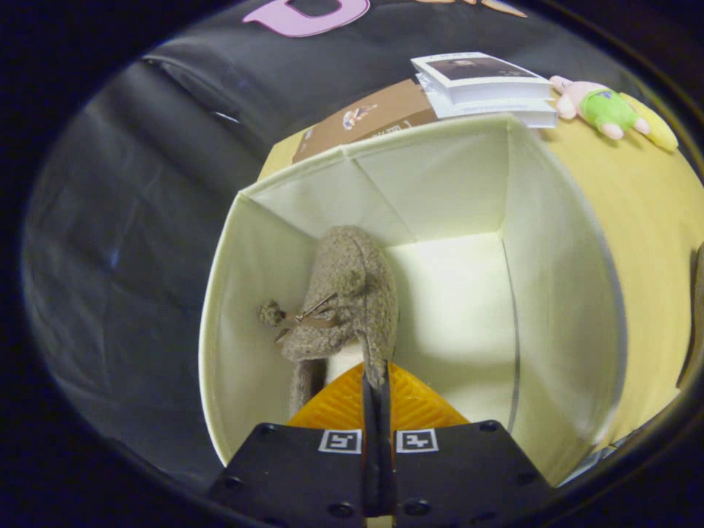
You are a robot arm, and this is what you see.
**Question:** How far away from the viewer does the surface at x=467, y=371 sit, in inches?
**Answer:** 7.4 in

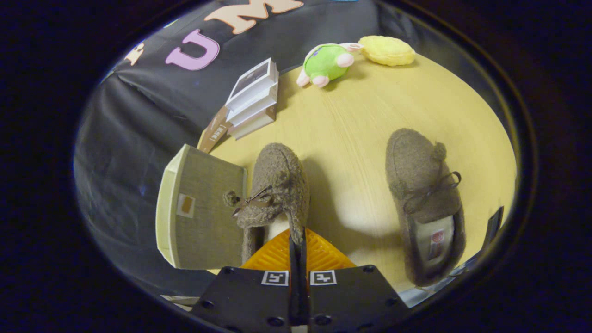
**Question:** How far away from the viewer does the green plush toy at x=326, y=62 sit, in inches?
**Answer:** 10.3 in

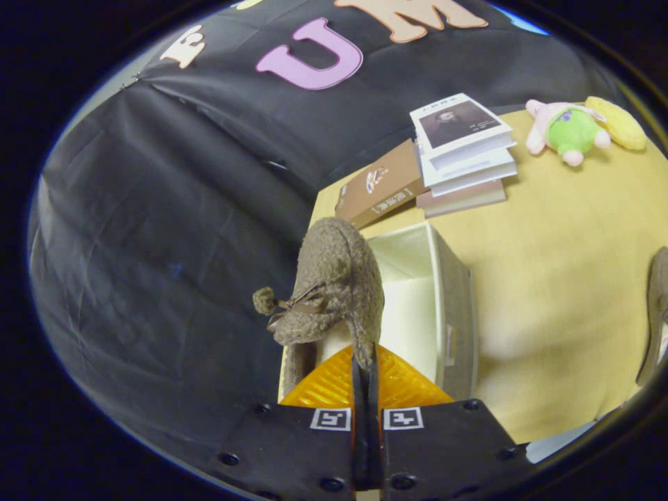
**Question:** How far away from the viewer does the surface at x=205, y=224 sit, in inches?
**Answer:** 26.5 in

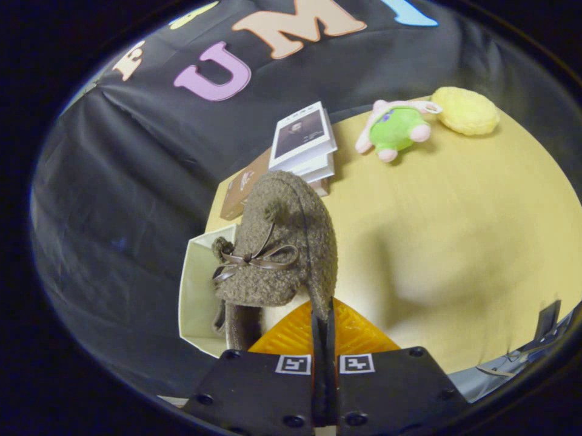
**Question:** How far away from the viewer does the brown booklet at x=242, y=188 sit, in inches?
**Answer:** 23.9 in

